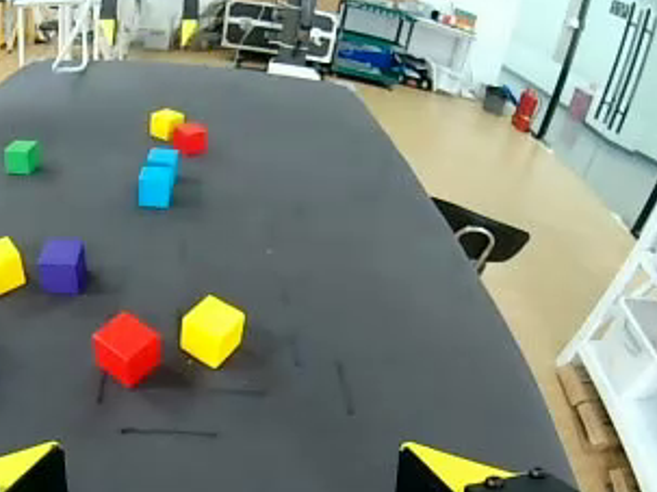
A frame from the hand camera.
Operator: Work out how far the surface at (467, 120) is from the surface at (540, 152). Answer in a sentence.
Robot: The real-world distance between the surface at (467, 120) and the surface at (540, 152) is approximately 760 millimeters.
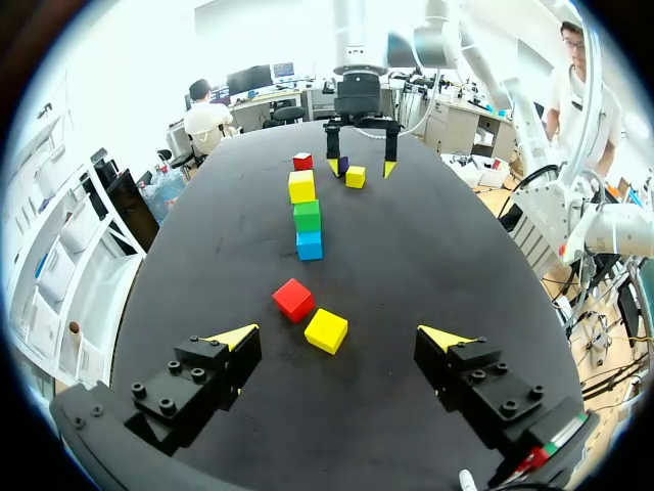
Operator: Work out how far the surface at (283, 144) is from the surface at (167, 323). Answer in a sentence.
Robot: The real-world distance between the surface at (283, 144) and the surface at (167, 323) is approximately 553 millimeters.
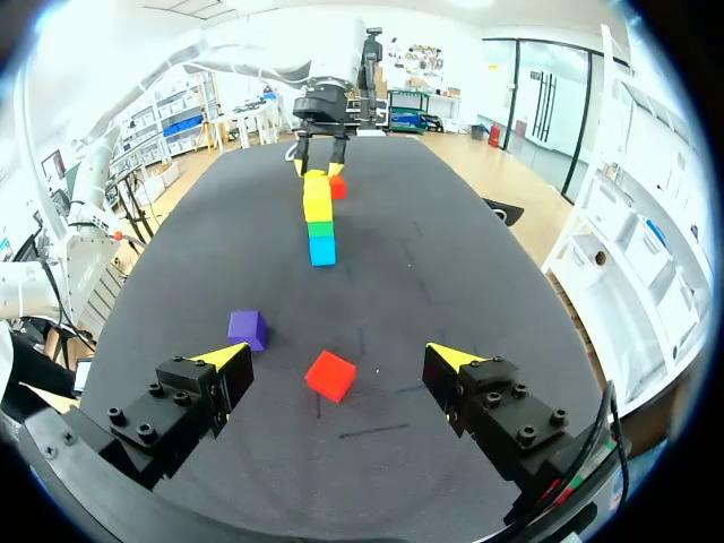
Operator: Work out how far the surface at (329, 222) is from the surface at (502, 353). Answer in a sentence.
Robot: The real-world distance between the surface at (329, 222) and the surface at (502, 353) is approximately 243 millimeters.
